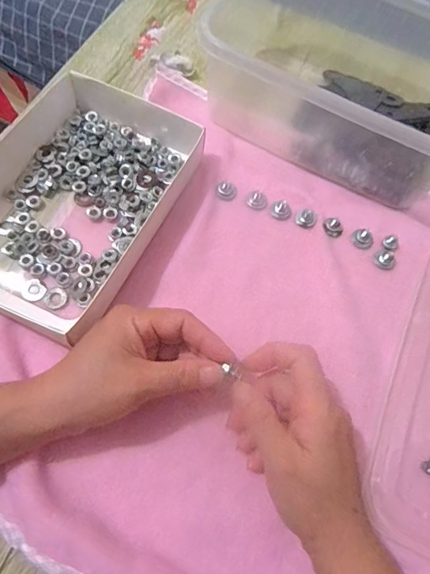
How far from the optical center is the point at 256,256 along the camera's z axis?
336 millimetres

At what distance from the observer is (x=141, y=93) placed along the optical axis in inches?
15.63

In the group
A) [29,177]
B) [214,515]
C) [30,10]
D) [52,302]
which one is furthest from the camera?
[30,10]

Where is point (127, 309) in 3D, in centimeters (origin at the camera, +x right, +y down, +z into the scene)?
(-5.5, 1.4, 25.5)

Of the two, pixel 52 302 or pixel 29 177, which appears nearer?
pixel 52 302

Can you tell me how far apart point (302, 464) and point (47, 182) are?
296 mm

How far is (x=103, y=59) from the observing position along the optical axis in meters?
0.417

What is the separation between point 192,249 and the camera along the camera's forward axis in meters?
0.332

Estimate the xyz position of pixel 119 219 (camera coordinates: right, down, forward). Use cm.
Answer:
(-8.0, -5.6, 33.6)

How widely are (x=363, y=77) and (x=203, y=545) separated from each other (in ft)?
1.488

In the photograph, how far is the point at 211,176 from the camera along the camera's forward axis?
0.358 m

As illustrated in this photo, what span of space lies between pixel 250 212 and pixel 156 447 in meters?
0.203

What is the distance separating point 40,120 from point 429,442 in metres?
0.402

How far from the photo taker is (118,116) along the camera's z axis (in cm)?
37.2

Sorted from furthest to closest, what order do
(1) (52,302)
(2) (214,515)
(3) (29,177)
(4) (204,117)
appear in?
(4) (204,117) → (3) (29,177) → (1) (52,302) → (2) (214,515)

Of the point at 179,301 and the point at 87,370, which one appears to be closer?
the point at 87,370

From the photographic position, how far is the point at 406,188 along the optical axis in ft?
1.166

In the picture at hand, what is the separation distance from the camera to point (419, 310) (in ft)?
1.050

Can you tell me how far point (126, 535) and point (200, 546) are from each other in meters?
0.046

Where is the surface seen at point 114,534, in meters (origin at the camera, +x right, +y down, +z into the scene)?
(-0.062, 0.151, 0.246)

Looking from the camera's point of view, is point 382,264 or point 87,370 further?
point 382,264

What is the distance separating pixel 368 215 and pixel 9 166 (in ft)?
1.025

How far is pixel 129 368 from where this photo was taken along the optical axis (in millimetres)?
239
